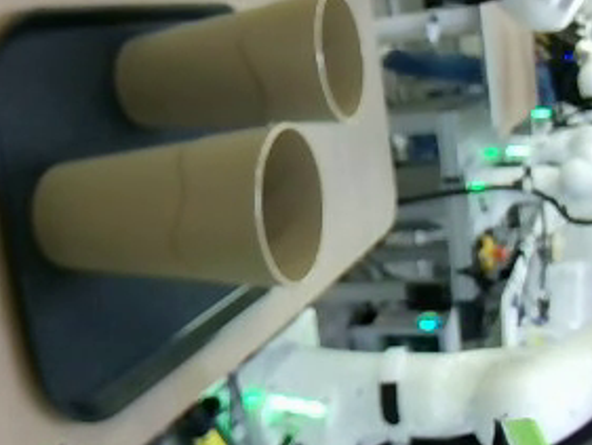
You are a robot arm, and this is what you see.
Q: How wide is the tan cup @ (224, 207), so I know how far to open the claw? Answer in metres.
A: 0.070m
